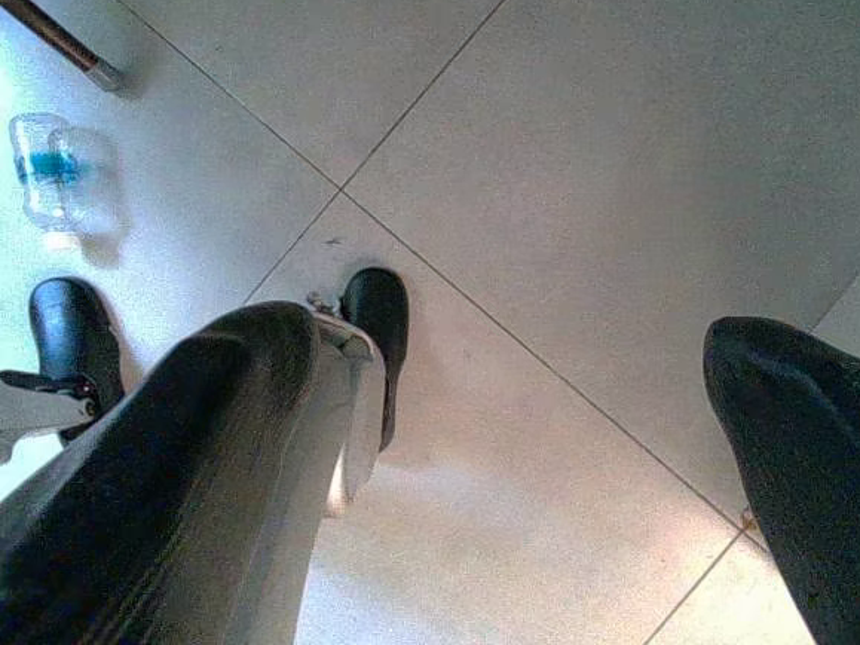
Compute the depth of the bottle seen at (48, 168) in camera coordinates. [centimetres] approximately 59.0 centimetres
